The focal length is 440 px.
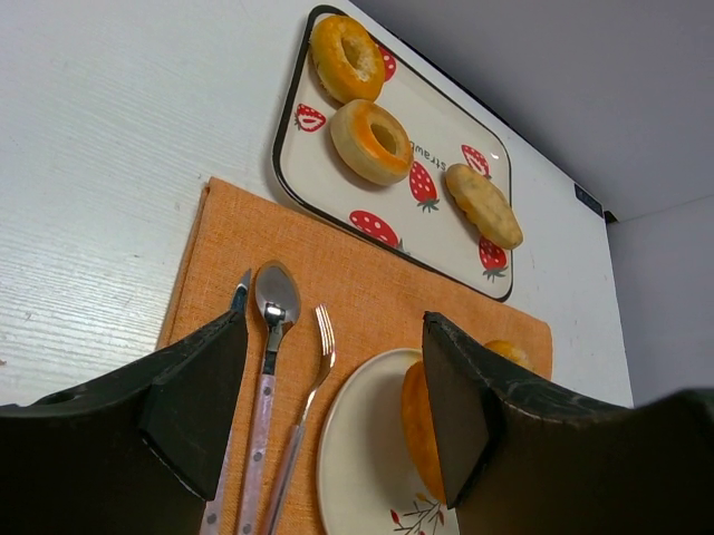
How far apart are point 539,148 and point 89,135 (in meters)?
0.70

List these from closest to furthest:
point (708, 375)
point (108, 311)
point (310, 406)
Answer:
point (108, 311), point (310, 406), point (708, 375)

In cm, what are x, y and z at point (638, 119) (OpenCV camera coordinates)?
(45.4, -23.8, 67.8)

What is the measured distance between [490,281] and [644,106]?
0.39 meters

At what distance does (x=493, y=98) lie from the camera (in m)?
0.69

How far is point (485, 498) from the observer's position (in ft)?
0.26

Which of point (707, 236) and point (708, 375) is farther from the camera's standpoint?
point (707, 236)

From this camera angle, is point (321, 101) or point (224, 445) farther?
point (321, 101)

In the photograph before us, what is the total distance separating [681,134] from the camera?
2.255ft

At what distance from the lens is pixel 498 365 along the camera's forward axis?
9.6cm

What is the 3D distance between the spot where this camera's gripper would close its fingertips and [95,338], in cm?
20.8

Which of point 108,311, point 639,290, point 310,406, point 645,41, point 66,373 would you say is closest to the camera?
point 66,373

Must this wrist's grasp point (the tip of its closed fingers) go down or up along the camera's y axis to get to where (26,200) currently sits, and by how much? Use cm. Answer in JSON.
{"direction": "up", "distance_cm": 6.3}

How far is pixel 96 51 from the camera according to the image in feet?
1.08

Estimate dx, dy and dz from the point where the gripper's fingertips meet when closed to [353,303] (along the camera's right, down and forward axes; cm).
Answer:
(1.0, 1.3, 25.8)

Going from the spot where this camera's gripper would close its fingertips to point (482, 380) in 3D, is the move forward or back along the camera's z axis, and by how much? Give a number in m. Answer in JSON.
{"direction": "back", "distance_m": 0.063}

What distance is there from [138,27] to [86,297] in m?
0.23

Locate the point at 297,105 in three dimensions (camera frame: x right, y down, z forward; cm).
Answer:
(-5.1, -16.6, 43.5)

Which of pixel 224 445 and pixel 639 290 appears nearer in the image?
pixel 224 445

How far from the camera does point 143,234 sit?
31.7cm

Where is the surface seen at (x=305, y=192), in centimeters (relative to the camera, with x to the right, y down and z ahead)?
(-4.1, -7.5, 41.5)

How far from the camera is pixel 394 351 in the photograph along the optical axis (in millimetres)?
411

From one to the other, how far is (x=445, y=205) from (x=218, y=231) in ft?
1.01

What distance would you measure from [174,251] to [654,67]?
2.198ft

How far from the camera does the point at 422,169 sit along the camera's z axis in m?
0.53

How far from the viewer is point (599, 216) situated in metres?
0.86

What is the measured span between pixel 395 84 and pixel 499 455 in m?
0.54
